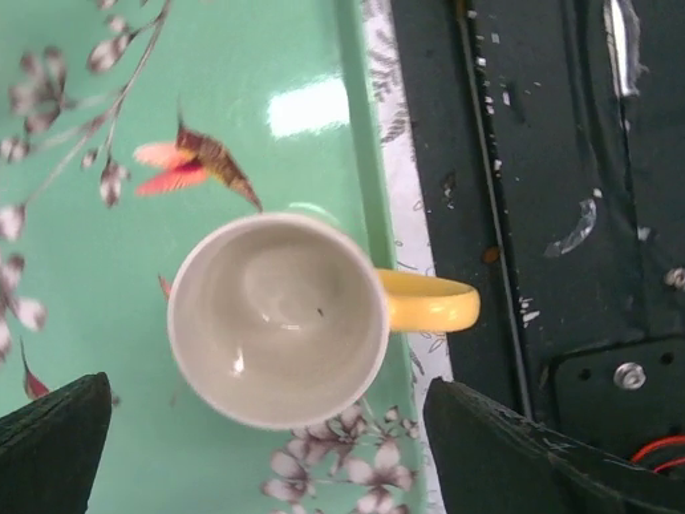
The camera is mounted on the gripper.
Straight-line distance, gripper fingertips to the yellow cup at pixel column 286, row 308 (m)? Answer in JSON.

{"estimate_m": 0.160}

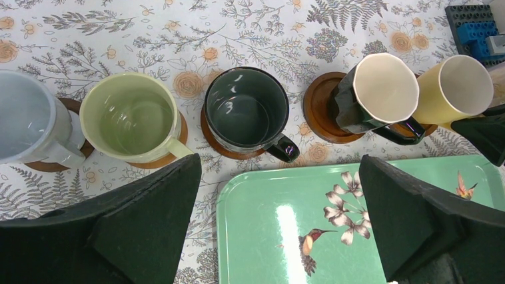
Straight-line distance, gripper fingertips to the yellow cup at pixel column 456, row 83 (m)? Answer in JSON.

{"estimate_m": 0.363}

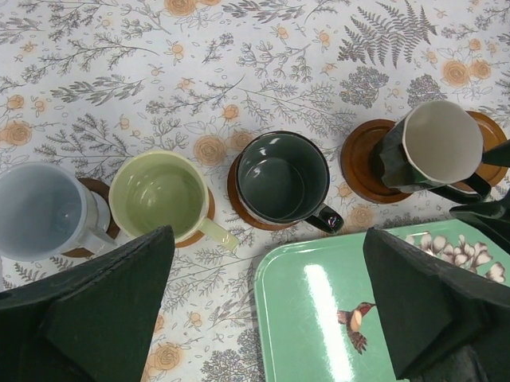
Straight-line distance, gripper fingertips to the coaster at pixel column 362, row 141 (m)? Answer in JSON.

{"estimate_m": 0.319}

